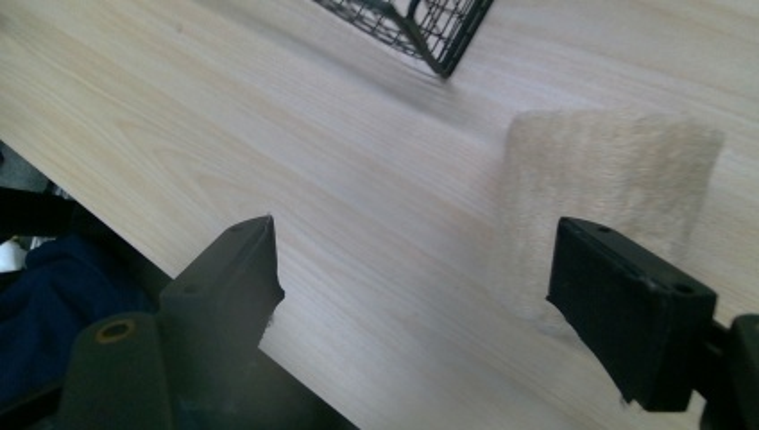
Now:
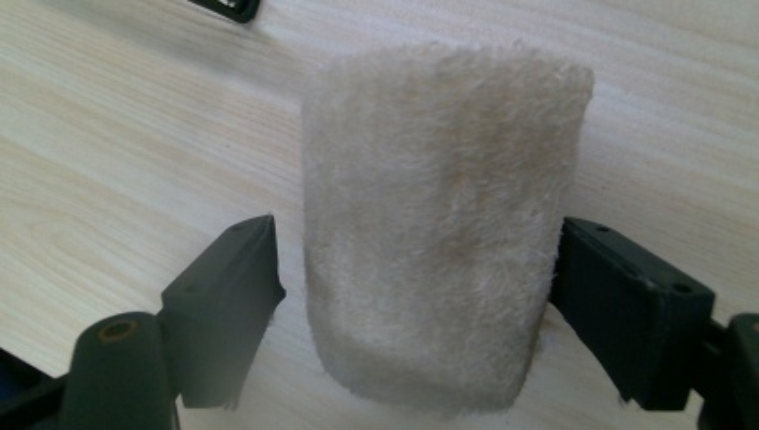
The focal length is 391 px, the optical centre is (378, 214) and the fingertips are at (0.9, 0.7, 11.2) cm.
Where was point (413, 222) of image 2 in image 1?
[602, 210]
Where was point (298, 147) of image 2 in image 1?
[469, 168]
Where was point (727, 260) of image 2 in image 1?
out of view
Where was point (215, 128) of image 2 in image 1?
[405, 148]
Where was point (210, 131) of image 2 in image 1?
[400, 150]
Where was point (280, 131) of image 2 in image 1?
[456, 155]
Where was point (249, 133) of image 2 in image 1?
[431, 154]
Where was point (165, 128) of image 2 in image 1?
[366, 144]
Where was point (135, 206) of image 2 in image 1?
[328, 198]
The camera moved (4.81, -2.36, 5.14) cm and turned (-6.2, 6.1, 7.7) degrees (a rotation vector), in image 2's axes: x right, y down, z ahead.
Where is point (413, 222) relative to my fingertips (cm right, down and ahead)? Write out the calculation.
Match in image 1: (602, 210)
Lens distortion: small
Without the rotation = (602, 210) rotated by (6.2, -6.1, -7.7) degrees = (547, 143)
Parallax in x = 547 − 413 = 134 px
Pixels from centre = 547 − 378 = 169 px
Depth = (focal length × move right − pixels from centre × move ahead) / parallax = (391 × 4.81 − 169 × 5.14) / 134 = (1880.71 − 868.66) / 134 = 1012.05 / 134 = 7.6 cm
Right of the camera = (x − centre x) × depth / focal length = (413 − 378) × 7.6 / 391 = 0.7 cm
Down from the camera = (y − centre y) × depth / focal length = (222 − 214) × 7.6 / 391 = 0.2 cm
From the fingertips = (right, down, depth) − fingertips = (0.7, 0.2, 7.6) − (0.9, 0.7, 11.2) = (-0.2, -0.5, -3.6) cm
Between the fingers? maybe
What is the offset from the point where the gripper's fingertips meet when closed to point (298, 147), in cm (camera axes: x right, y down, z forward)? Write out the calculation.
Match in image 1: (469, 168)
Lens distortion: small
Without the rotation = (469, 168) rotated by (6.2, -6.1, -7.7) degrees = (418, 117)
Parallax in x = 418 − 298 = 120 px
Pixels from centre = 418 − 378 = 40 px
Depth = (focal length × move right − pixels from centre × move ahead) / parallax = (391 × 4.81 − 40 × 5.14) / 120 = (1880.71 − 205.6) / 120 = 1675.11 / 120 = 14.0 cm
Right of the camera = (x − centre x) × depth / focal length = (298 − 378) × 14.0 / 391 = -2.9 cm
Down from the camera = (y − centre y) × depth / focal length = (147 − 214) × 14.0 / 391 = -2.4 cm
From the fingertips = (right, down, depth) − fingertips = (-2.9, -2.4, 14.0) − (0.9, 0.7, 11.2) = (-3.8, -3.1, 2.8) cm
Between the fingers? no
